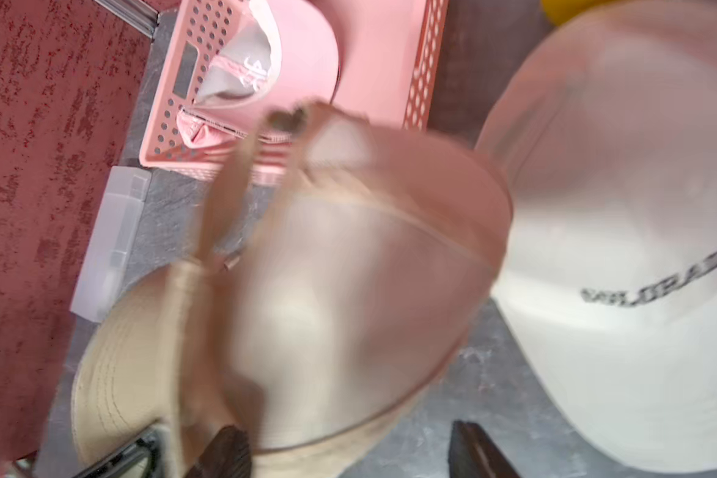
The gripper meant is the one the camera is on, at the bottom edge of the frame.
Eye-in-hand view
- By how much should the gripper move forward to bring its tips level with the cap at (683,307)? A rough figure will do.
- about 5 inches
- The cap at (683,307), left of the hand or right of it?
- right
